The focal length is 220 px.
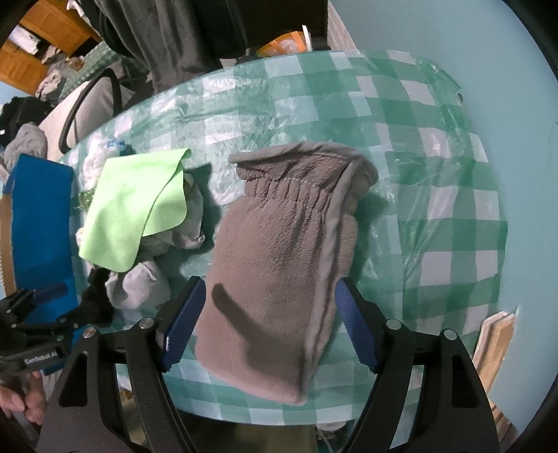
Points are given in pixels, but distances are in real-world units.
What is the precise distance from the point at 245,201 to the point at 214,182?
0.06 meters

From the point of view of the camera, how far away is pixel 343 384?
0.490 ft

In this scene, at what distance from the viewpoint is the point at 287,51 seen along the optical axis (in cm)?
55.3

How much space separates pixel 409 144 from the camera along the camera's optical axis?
0.498 ft

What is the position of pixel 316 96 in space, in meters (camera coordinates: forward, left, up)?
(0.169, -0.043, 0.120)

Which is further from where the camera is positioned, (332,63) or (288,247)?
(332,63)

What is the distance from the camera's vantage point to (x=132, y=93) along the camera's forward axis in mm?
956

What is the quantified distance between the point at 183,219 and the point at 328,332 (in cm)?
13.9

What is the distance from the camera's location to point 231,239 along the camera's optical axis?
0.14 metres

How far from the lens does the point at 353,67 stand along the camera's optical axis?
16.4cm

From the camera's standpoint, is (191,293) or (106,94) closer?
(191,293)

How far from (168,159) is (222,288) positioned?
0.11m

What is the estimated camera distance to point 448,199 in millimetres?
142

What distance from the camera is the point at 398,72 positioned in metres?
0.15

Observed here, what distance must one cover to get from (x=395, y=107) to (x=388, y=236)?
122 millimetres

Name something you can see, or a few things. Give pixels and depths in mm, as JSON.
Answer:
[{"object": "green cloth", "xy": [136, 206], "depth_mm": 144}, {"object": "table", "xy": [430, 232], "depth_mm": 145}, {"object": "fleece mitt", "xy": [279, 261], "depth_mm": 131}]

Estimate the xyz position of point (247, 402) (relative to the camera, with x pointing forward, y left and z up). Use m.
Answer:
(0.166, 0.023, -0.183)

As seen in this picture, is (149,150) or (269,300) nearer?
(269,300)
